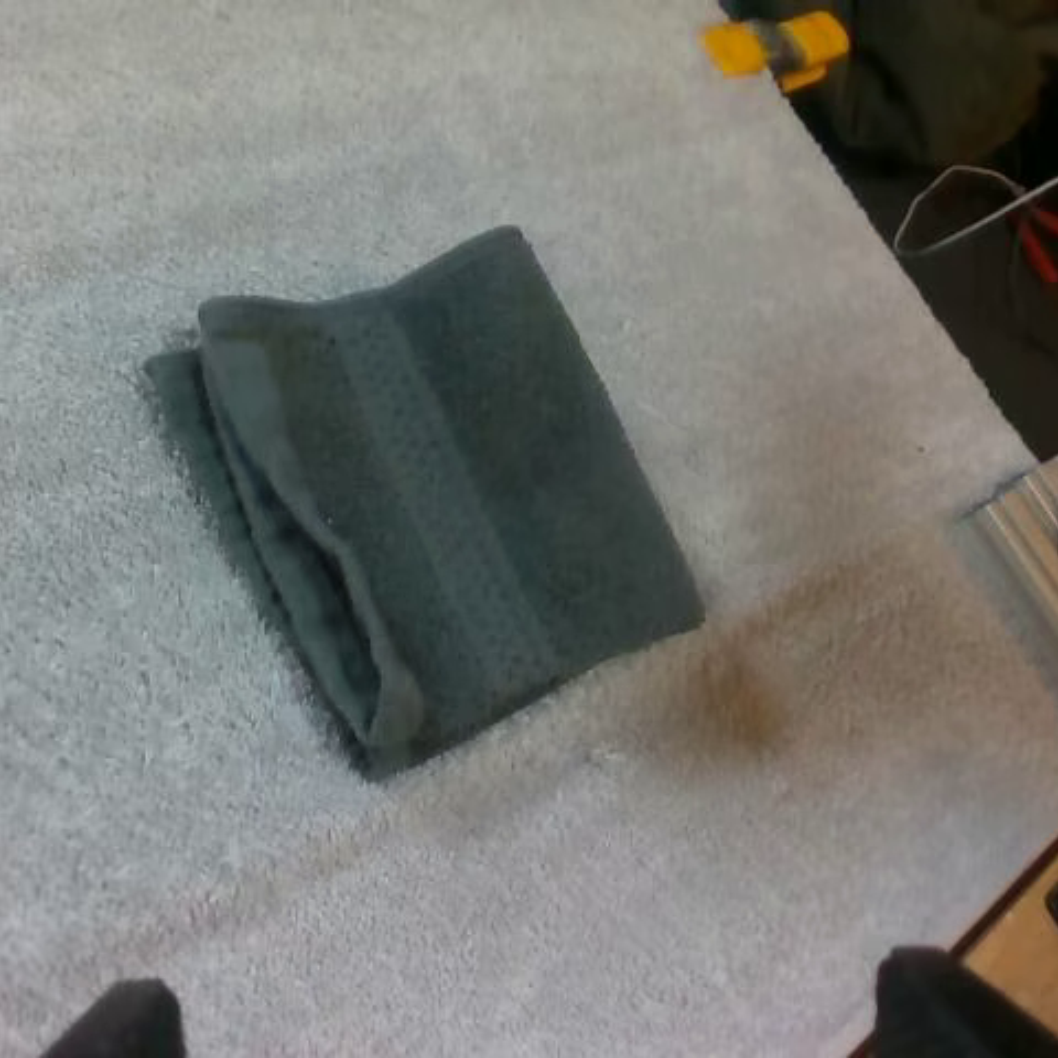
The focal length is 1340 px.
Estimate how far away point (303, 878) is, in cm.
38.4
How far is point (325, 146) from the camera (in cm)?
50.5
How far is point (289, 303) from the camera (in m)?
0.462
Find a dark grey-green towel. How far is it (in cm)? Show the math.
Location: (413, 450)
Endpoints: (333, 302), (528, 702)
Size in the image = √((528 - 333)² + (702 - 302)²) = 445 px
Actual size ≈ 15.5 cm
Depth = focal length · actual size / size in the image = 1340 · 15.5 / 445 = 46.7 cm
